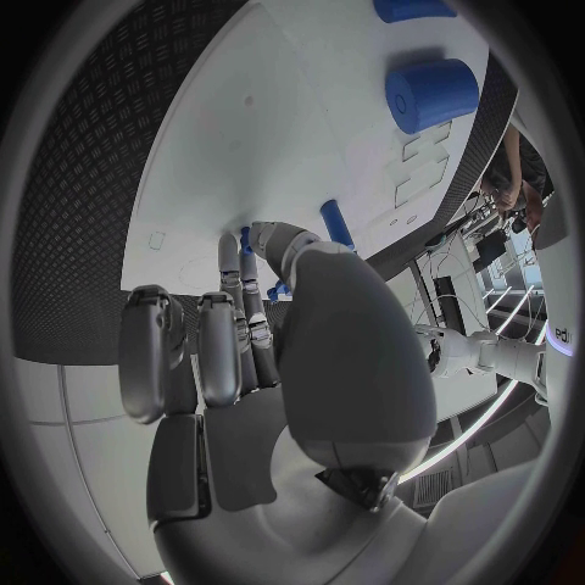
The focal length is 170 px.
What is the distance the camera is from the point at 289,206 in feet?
0.421

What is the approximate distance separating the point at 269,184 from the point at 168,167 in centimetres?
6.4

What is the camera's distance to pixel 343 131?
8.0 cm

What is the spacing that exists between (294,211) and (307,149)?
5.2 cm

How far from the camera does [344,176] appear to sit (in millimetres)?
116

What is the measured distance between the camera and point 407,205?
7.26 inches

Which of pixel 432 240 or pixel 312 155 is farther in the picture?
pixel 432 240

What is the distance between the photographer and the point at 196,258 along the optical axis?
148mm

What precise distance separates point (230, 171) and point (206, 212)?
0.034 meters

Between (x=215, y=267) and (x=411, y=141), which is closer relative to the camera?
(x=411, y=141)

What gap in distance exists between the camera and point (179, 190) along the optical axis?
0.263 feet

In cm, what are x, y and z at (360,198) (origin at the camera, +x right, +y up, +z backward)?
(7.2, 7.5, -14.7)

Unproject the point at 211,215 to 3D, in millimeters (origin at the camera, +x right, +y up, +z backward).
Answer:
(-57, 45, -108)

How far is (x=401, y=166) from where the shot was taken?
112mm

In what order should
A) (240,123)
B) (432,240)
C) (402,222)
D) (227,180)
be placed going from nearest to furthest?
1. (240,123)
2. (227,180)
3. (402,222)
4. (432,240)

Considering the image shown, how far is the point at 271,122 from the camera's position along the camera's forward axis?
0.067 metres

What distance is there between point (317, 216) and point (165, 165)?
129 mm

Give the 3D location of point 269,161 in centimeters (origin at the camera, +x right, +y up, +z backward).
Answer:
(-1.1, 6.3, -8.7)

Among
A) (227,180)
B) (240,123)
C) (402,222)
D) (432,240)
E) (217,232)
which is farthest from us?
(432,240)

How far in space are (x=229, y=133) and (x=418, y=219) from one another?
0.341m

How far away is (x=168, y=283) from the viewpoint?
0.540ft

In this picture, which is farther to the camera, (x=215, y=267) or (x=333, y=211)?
(x=215, y=267)

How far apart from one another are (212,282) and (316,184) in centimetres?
15.6
